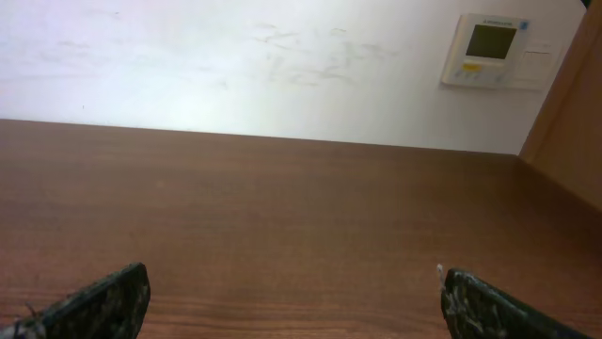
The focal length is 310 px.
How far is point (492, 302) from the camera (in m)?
0.072
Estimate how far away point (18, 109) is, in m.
0.575
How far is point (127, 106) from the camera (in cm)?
58.6
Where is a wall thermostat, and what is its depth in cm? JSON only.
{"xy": [494, 50], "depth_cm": 56.7}
